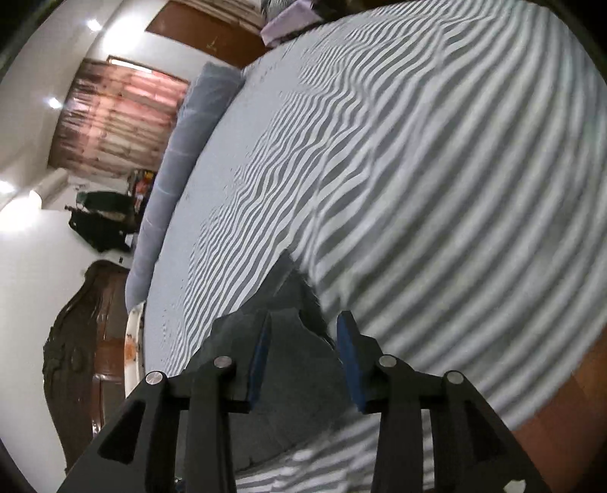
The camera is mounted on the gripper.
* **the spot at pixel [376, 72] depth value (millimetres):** 169
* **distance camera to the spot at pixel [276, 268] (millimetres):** 208
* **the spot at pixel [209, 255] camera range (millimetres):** 373
